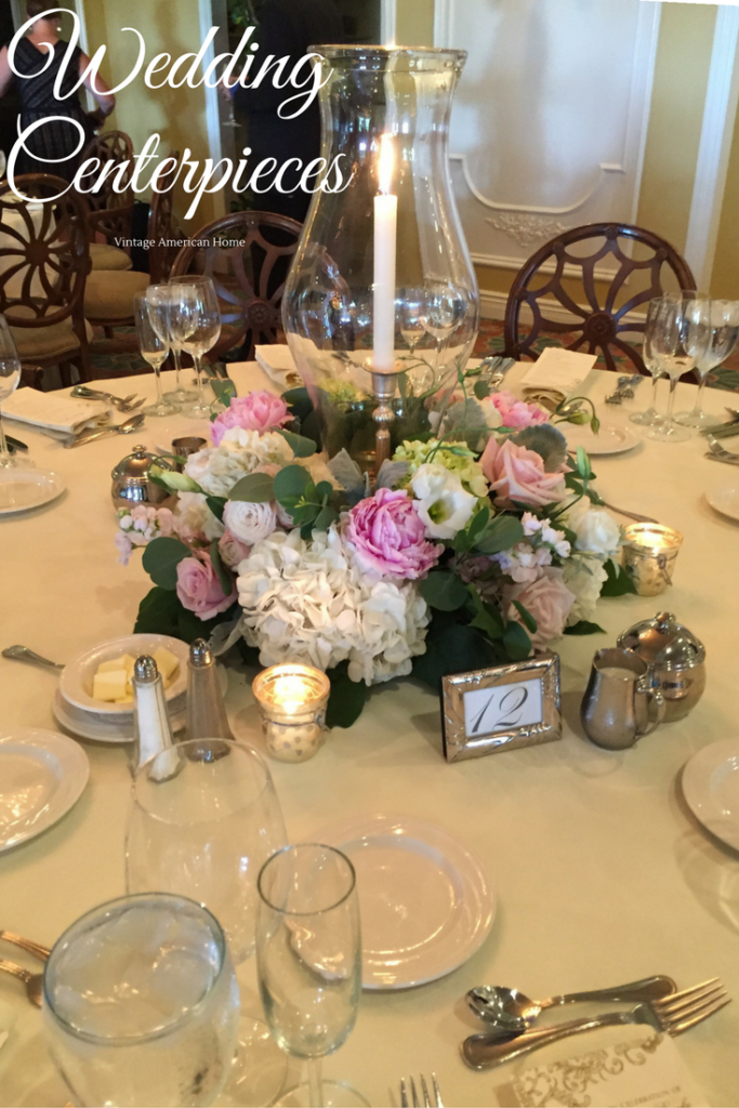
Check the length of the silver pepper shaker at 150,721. 0.100m
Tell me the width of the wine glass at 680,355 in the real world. 0.071m
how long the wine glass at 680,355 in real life 0.204m
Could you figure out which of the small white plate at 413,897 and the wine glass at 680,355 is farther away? the wine glass
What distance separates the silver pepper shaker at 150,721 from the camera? 1.015m
